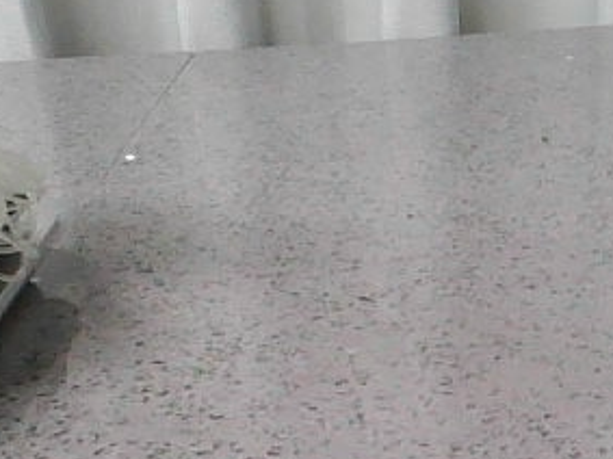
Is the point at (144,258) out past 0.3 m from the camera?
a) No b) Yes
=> b
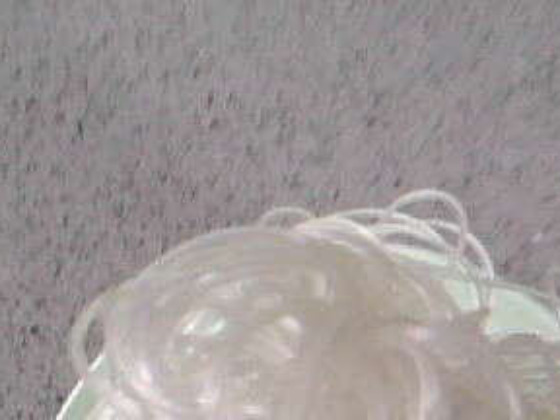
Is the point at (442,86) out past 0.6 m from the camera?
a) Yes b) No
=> b
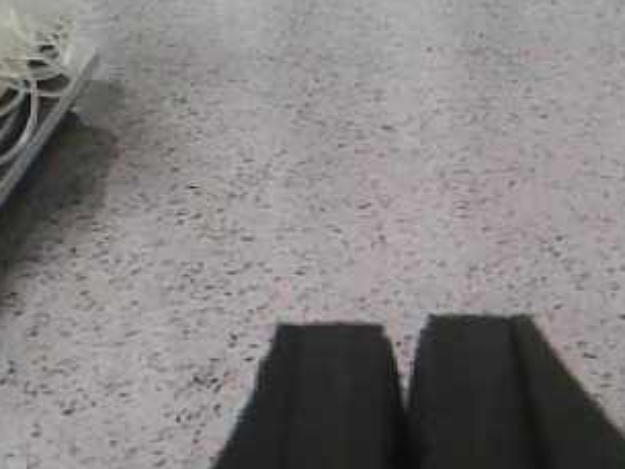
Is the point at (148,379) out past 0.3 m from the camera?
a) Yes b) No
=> b
